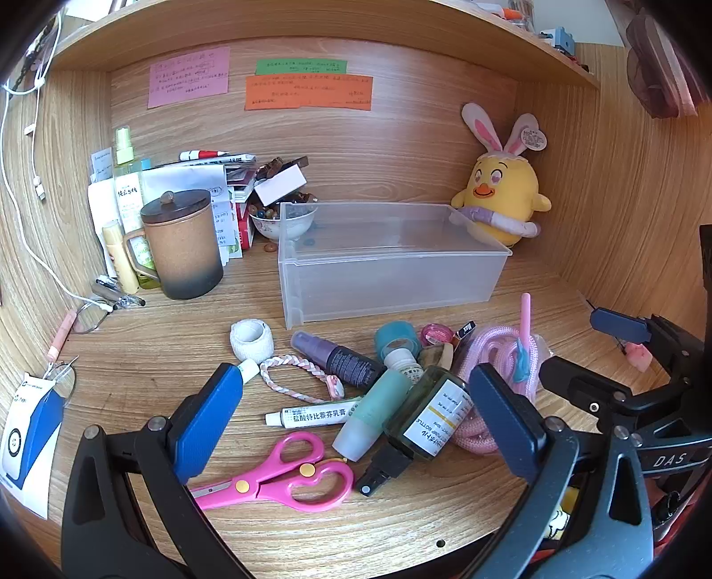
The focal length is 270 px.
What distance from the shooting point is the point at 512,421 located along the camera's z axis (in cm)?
6.8

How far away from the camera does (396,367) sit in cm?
20.8

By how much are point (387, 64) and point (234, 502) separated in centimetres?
57.3

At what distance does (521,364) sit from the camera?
0.179 meters

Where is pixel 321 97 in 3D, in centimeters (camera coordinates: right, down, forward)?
(-5.6, -30.8, 36.2)

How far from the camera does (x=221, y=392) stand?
0.086 metres

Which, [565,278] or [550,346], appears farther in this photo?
[565,278]

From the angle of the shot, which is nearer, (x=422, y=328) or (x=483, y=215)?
(x=422, y=328)

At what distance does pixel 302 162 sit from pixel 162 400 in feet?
1.230

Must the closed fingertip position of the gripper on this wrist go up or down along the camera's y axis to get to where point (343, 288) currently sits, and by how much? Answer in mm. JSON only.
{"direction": "up", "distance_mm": 35}

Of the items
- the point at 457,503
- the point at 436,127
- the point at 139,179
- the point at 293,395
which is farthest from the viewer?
the point at 436,127

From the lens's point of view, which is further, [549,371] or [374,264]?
[374,264]

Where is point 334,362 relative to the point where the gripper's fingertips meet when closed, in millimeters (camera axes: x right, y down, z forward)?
(-17, 24, 80)

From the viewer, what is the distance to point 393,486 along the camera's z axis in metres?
0.146

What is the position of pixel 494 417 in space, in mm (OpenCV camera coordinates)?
(48, 45, 79)

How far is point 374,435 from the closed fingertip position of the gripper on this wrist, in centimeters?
7.2

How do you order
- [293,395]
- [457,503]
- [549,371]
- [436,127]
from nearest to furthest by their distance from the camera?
[549,371], [457,503], [293,395], [436,127]

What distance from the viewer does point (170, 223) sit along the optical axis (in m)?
0.227

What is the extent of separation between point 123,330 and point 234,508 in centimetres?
24.2

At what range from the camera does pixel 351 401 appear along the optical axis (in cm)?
18.8

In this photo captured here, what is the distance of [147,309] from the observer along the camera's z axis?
0.266 metres

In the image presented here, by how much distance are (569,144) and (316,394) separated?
535mm

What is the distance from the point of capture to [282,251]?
23.4 cm

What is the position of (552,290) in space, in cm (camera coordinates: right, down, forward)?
(31.5, 0.3, 35.9)

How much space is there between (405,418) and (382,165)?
43.2 cm

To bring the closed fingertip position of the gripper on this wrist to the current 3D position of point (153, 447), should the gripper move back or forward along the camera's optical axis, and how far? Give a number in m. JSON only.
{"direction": "back", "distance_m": 0.079}

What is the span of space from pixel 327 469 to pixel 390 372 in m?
0.083
